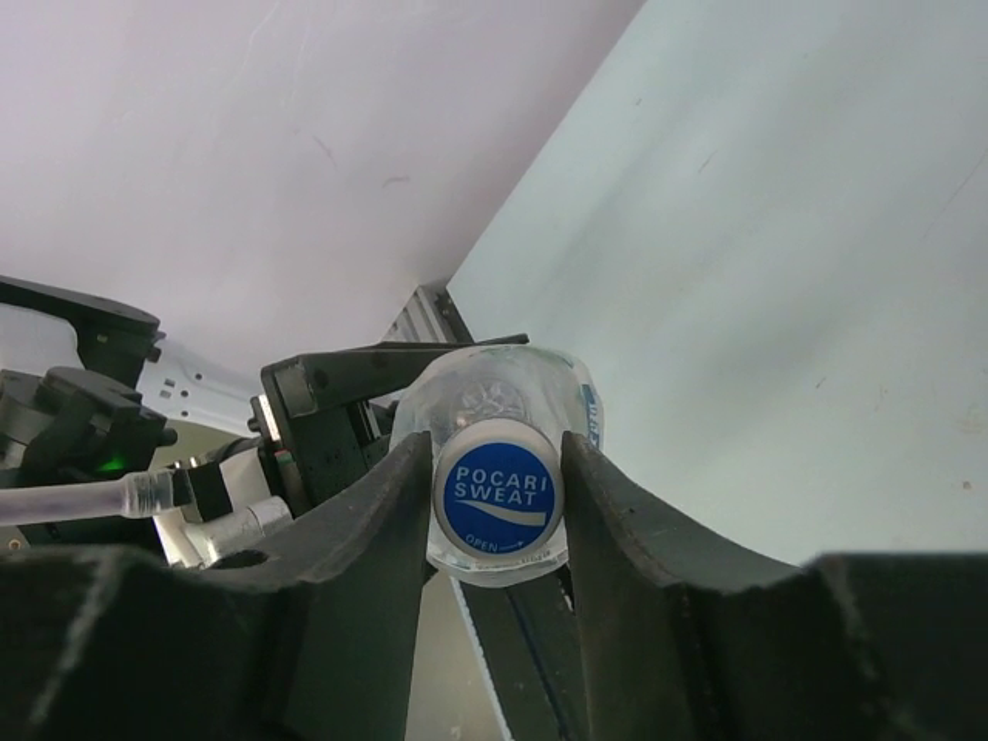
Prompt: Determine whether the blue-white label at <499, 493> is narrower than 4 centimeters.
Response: yes

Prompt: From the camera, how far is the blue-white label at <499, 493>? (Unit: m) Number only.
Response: 0.128

